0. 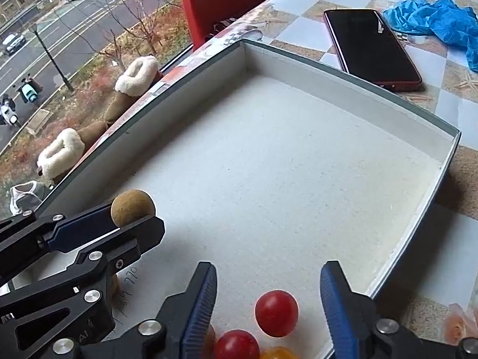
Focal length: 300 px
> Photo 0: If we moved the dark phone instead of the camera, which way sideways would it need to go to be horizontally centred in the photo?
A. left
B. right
A.
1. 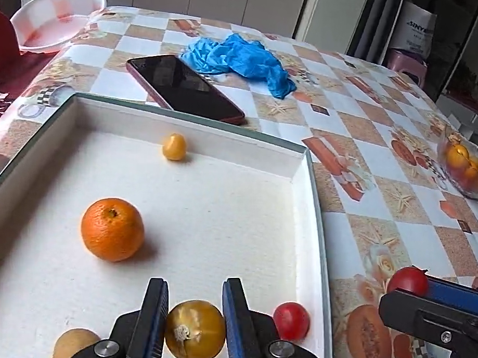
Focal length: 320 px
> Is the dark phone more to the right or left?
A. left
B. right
A.
